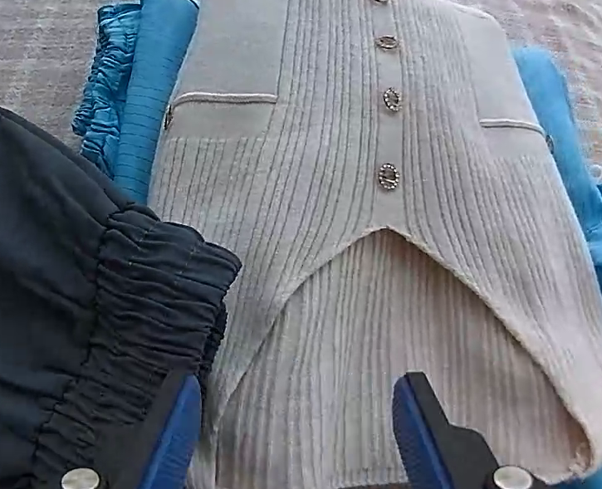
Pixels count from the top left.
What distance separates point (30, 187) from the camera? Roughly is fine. Depth: 19 cm.
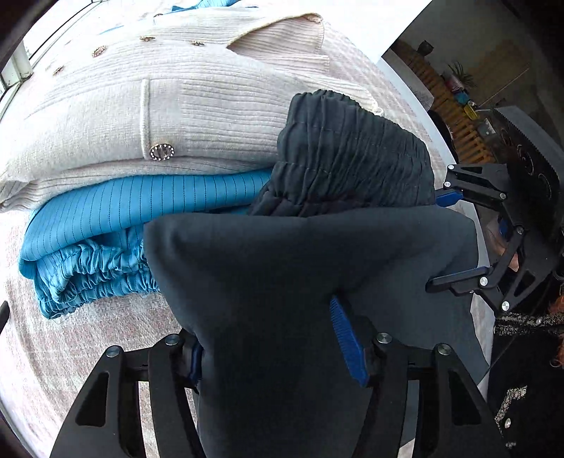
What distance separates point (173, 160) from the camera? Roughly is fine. Depth: 9 cm.
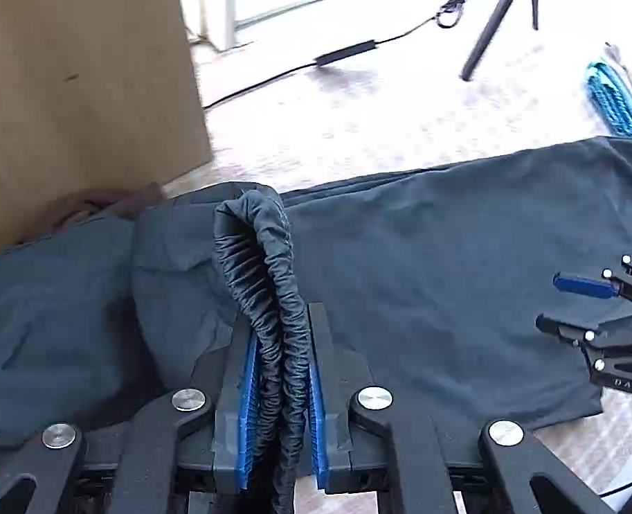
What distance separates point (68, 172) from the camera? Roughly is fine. Depth: 27 cm.
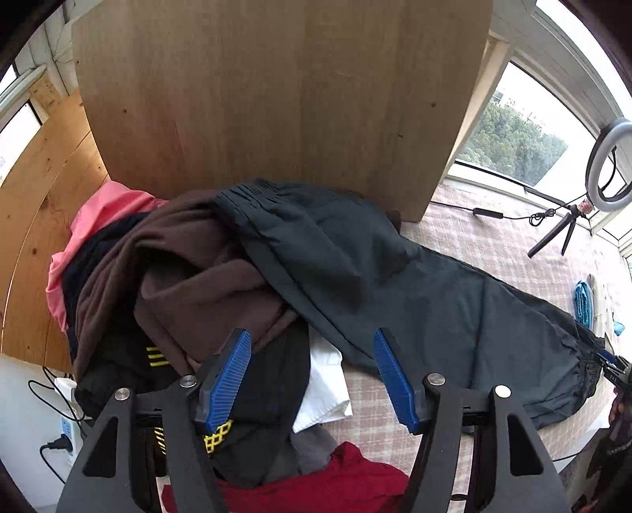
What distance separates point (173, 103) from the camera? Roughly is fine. Depth: 22 cm.
